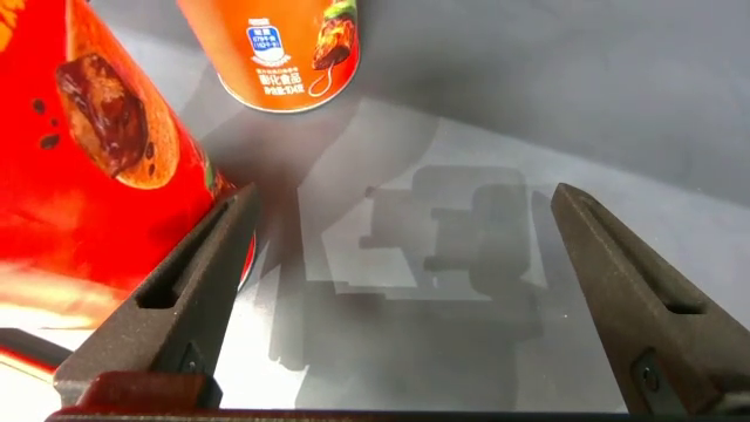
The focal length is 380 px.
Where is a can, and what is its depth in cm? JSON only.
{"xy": [279, 45], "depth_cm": 14.0}
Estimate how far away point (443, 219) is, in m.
0.16
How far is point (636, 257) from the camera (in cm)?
9.0
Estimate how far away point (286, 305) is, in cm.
14.3
